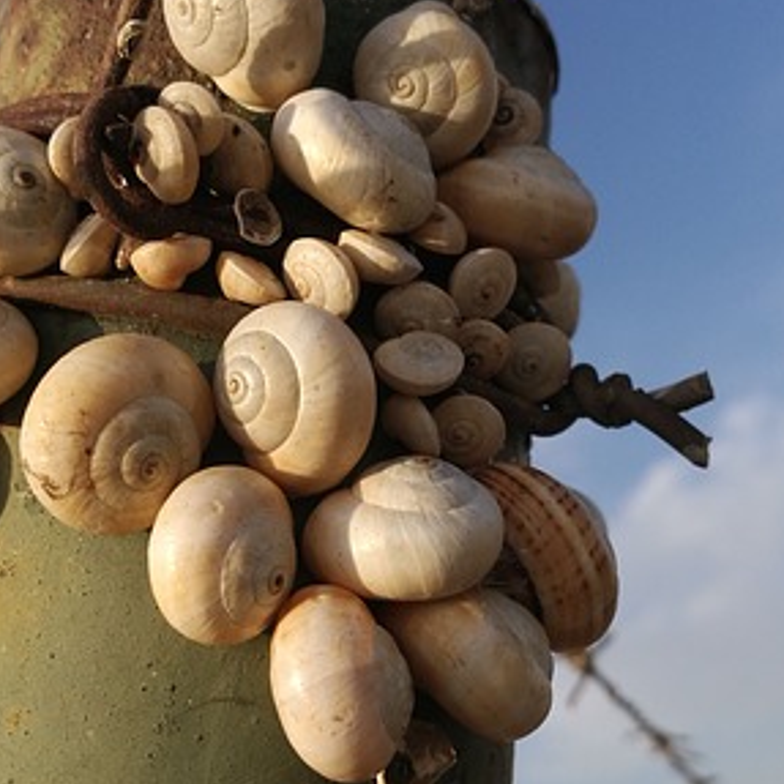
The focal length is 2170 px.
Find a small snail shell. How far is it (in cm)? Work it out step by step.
Pixel: (116, 430)
Opposite edges: (53, 514), (173, 345)
Size in pixels = √((173 − 53)² + (514 − 345)²) = 207 px
Physical size ≈ 1.6 cm
Distance from the camera = focal length × physical size / size in pixels = 2170 × 1.6 / 207 = 16.8 cm
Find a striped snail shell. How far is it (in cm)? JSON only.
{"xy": [244, 9], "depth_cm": 17.9}
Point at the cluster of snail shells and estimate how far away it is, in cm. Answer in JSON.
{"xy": [299, 378], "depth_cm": 17.1}
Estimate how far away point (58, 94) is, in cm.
19.0
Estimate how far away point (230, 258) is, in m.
0.18
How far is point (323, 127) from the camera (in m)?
0.18
